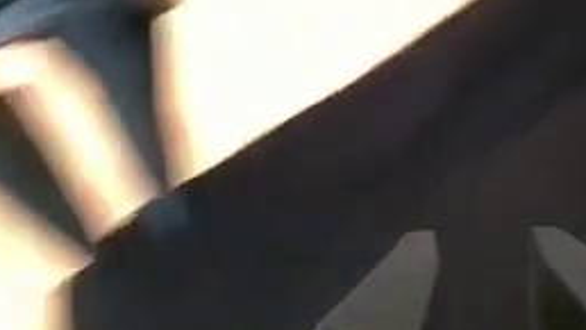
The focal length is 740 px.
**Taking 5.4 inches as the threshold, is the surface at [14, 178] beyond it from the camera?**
yes

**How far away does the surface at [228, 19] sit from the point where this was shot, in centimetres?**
39.8 centimetres

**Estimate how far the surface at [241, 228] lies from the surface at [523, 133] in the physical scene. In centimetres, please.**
11.2 centimetres

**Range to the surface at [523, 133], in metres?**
0.263 metres

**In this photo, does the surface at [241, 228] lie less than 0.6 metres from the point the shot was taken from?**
yes

